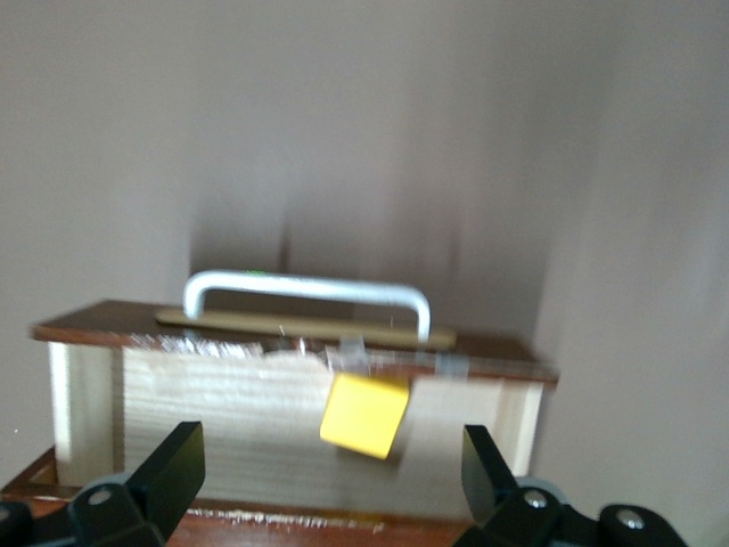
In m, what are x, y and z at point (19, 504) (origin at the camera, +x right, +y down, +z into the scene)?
(-0.101, 0.067, 0.128)

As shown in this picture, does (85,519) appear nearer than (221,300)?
Yes

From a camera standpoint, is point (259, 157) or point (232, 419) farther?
point (259, 157)

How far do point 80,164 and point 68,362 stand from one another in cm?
23.8

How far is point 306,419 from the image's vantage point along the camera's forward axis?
13.75 inches

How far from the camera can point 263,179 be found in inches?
16.98

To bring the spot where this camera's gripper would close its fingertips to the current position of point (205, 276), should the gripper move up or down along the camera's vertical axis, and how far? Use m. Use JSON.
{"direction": "up", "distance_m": 0.059}

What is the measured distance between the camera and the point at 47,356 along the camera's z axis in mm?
477

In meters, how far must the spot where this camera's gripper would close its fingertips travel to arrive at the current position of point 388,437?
0.159

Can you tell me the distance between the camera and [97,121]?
42.2cm

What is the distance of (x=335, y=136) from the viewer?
16.58 inches

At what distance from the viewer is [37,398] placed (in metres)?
0.490

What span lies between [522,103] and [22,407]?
24.58 inches

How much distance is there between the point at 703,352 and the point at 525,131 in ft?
0.995

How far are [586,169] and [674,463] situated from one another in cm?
34.7

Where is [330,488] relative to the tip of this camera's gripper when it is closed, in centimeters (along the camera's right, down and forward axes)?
(-1.9, 11.6, 19.8)

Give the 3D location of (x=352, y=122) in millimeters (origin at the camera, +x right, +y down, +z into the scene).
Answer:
(-14, -145, 418)

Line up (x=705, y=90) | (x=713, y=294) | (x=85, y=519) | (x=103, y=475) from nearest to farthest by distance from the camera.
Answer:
(x=85, y=519) → (x=103, y=475) → (x=705, y=90) → (x=713, y=294)

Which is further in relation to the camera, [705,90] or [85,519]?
[705,90]

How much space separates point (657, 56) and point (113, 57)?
50.5cm

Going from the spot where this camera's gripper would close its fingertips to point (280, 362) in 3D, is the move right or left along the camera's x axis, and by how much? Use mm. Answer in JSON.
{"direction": "left", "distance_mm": 56}

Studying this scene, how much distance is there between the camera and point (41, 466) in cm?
29.0

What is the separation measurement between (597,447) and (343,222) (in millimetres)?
374

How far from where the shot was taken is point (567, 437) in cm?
48.5

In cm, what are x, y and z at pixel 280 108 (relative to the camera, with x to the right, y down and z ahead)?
(-8.2, -15.8, 41.7)

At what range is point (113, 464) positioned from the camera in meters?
0.353

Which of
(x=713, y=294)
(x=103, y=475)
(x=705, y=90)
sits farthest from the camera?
(x=713, y=294)
